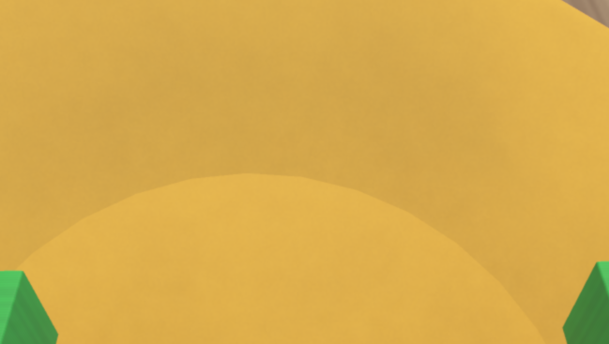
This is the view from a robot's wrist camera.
Q: Looking at this photo, what's the depth of pixel column 187, row 316? In cm, please.
A: approximately 15.7 cm
Q: I need to know: is pixel column 89, row 271 over 30 cm from the camera? (yes/no)
A: no
Q: Taking 7 cm as the threshold, is pixel column 458, row 134 beyond it from the camera? (yes/no)
A: yes
Q: What's the 3D distance pixel column 458, row 134 to pixel column 89, row 271? In cm, please.
A: approximately 9.1 cm
